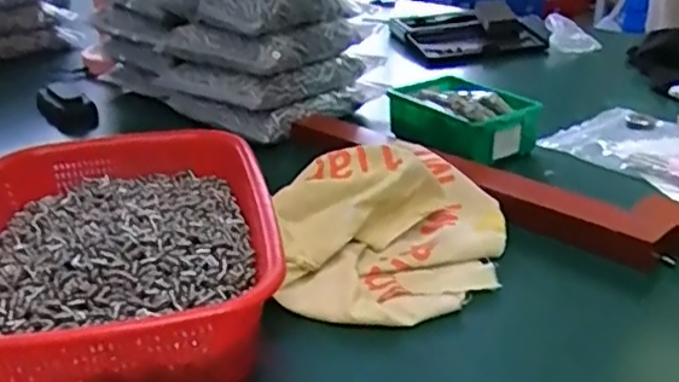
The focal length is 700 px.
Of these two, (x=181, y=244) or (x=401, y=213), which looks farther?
(x=401, y=213)

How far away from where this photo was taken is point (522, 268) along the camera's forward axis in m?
0.519

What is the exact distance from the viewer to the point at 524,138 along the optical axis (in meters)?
0.719

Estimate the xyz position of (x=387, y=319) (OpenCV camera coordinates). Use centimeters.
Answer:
(3.2, 8.6, 47.0)

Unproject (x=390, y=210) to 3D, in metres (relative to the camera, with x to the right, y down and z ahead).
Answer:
(0.040, 0.016, 0.554)

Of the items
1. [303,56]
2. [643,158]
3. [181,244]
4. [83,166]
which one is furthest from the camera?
[303,56]

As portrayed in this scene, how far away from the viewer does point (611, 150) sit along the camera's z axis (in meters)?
0.713

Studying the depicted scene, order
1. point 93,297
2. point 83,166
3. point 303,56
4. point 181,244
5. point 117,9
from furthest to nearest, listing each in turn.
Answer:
point 117,9
point 303,56
point 83,166
point 181,244
point 93,297

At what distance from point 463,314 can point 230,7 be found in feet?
1.458

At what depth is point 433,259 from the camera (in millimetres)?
533

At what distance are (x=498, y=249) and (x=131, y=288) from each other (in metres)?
0.275

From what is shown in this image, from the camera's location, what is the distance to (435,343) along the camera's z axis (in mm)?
454

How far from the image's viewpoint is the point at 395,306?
48.0 cm

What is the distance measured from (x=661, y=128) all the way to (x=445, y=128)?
0.864ft

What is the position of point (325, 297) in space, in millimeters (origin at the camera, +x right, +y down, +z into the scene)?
(-10, 73, 483)

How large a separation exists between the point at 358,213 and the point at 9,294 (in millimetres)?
242

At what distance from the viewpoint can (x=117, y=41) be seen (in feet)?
3.104

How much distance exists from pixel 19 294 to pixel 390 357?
0.756 ft

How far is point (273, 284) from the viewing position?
392 millimetres

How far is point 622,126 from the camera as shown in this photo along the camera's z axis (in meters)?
0.787

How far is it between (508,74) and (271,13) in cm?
48.4

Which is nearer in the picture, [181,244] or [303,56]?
[181,244]

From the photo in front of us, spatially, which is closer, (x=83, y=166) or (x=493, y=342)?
(x=493, y=342)
